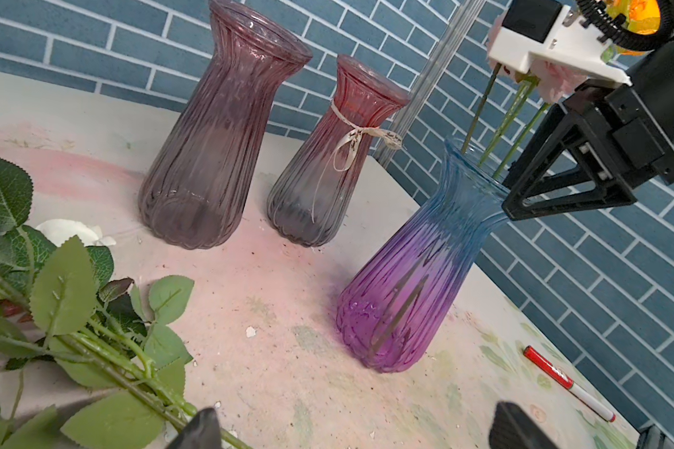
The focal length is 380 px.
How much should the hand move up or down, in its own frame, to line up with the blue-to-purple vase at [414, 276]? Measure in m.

Move the gripper 0.144 metres down.

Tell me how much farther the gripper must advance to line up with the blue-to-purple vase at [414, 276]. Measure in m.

Roughly 0.240 metres ahead of the tips.

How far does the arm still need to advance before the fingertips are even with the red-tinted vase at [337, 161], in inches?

Something like 14.5 inches.

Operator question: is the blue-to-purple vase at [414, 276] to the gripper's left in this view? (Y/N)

N.

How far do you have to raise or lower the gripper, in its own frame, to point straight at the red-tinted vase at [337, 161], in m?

It's 0.084 metres down in the gripper's frame.

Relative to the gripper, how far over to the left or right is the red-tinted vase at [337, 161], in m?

Something like 0.017 metres to the left.

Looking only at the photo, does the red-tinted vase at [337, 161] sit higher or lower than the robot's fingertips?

In the photo, the red-tinted vase at [337, 161] appears higher than the robot's fingertips.

